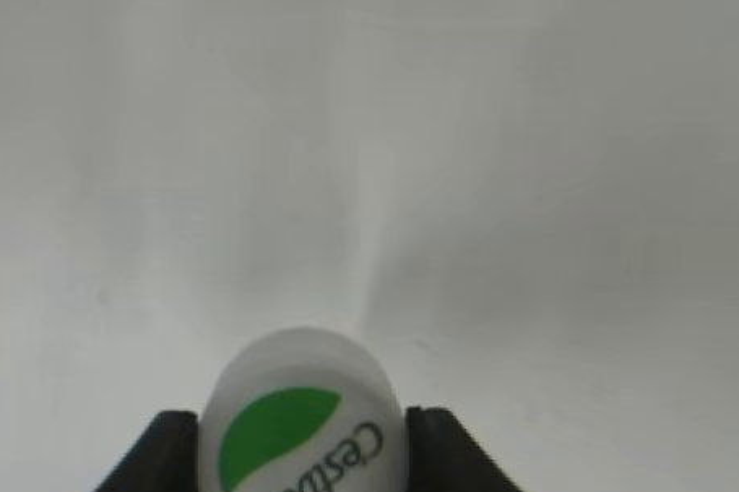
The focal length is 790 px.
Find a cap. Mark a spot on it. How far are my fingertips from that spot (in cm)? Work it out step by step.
Where the fingertips would meet: pixel (304, 472), depth ≈ 12.1 cm
Cap: pixel (301, 440), depth ≈ 10.2 cm
Ahead = object depth − fingertip depth = 10.2 − 12.1 = -1.9 cm
Right of the fingertips ≈ 0.0 cm
Down from the fingertips ≈ -0.8 cm
Distance = √(ahead² + right² + down²) = √((-1.9)² + 0.0² + (-0.8)²) = 2.1 cm
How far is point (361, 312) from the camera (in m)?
0.132
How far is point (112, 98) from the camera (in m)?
0.128
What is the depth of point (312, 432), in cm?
10.2
